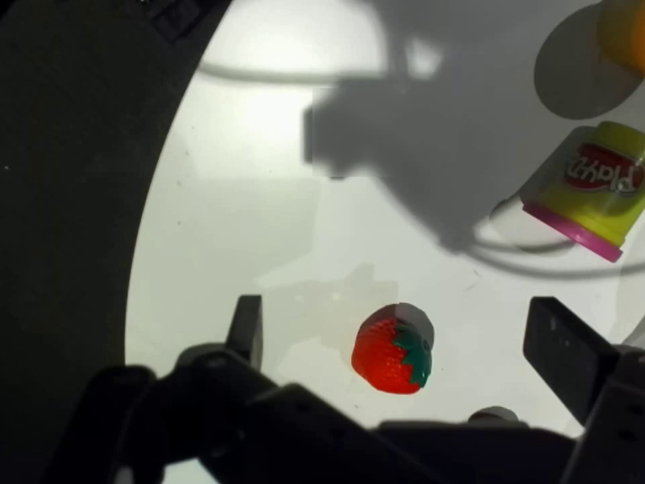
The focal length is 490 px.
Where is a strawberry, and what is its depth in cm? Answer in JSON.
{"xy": [392, 357], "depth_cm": 28.7}
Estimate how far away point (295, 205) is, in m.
0.290
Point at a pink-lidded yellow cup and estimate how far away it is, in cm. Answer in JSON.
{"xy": [592, 204], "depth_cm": 23.0}
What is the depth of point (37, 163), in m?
1.145
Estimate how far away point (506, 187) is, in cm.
27.3
